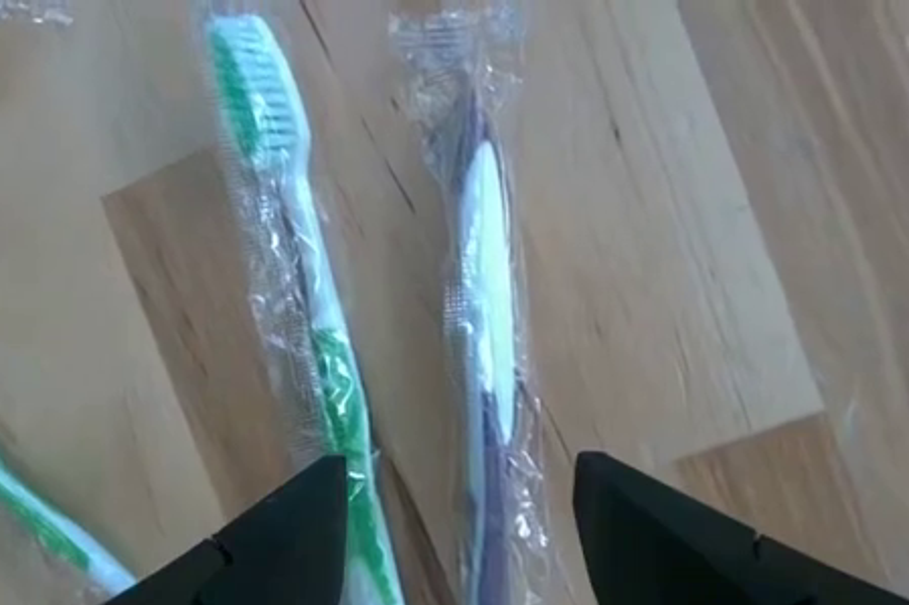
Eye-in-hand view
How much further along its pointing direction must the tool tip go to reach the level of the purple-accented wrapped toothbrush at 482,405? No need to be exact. 3 cm
